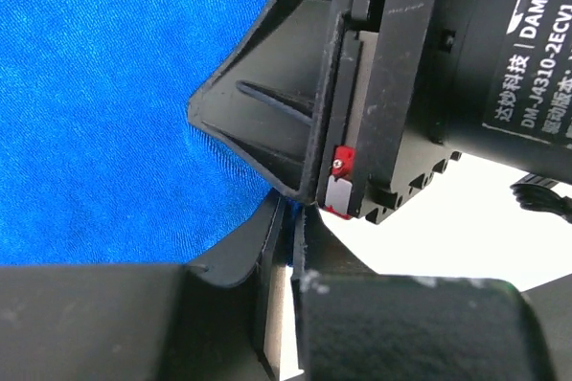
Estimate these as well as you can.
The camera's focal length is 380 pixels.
how far is the blue towel at 122,12 away from the gripper tips
[centimeters] Leave out the unit. -> 10.0
